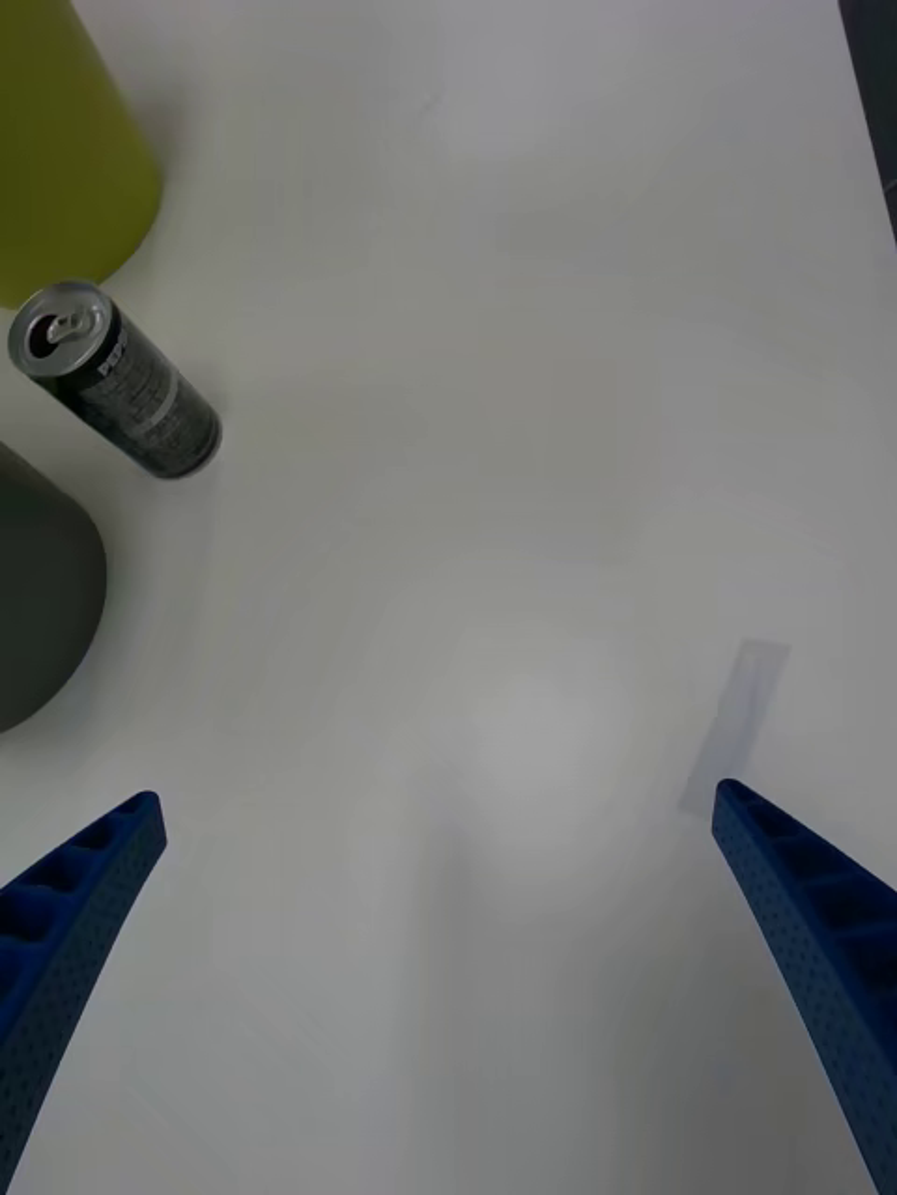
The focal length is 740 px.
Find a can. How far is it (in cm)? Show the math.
Location: (79, 346)
Edge pixels: (80, 419), (153, 346)
Size in pixels = √((153 - 80)² + (419 - 346)²) = 103 px
True size ≈ 5.0 cm
Distance from the camera = focal length · true size / size in pixels = 740 · 5.0 / 103 = 35.9 cm
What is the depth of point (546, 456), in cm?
37.4
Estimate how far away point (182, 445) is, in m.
0.40
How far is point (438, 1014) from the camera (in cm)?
30.9
